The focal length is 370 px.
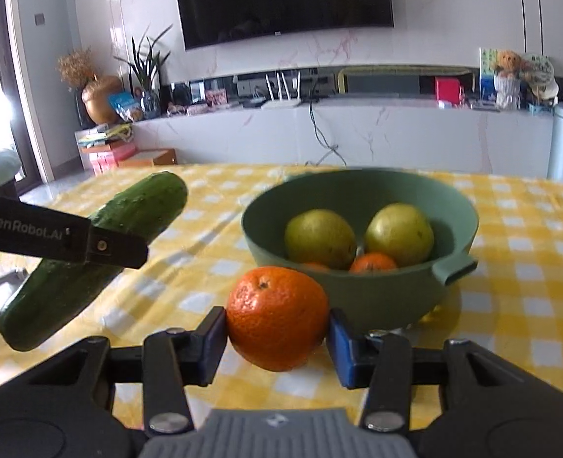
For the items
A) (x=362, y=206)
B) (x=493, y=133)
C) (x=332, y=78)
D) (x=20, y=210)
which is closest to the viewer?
(x=20, y=210)

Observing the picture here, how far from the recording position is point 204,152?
2.03 meters

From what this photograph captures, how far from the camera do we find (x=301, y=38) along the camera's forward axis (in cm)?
177.7

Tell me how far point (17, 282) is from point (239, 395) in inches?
13.31

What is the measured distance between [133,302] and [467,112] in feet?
5.27

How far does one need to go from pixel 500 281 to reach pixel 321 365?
0.626ft

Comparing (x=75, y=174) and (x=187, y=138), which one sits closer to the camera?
(x=187, y=138)

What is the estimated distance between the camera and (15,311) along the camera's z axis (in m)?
0.16

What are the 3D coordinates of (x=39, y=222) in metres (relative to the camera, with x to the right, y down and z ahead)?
(-0.089, -0.003, 0.114)

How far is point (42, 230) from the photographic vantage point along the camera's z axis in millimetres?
115

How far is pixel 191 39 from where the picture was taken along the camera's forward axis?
1898mm

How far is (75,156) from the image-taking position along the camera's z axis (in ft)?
8.40

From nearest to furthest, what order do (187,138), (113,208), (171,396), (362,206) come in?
(171,396) < (113,208) < (362,206) < (187,138)

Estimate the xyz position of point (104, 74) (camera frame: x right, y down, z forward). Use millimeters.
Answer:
(-1293, -1132, 2306)

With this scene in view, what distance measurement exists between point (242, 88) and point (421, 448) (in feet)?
7.14

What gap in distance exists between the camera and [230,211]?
19.80 inches

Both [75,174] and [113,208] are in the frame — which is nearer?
[113,208]

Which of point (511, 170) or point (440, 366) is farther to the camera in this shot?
point (511, 170)

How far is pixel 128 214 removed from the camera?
0.635 ft

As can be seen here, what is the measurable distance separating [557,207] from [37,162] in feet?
9.86

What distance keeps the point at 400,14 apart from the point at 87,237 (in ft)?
6.19

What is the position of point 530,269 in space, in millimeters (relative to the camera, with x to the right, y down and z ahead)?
(249, 40, 305)

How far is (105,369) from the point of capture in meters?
0.08
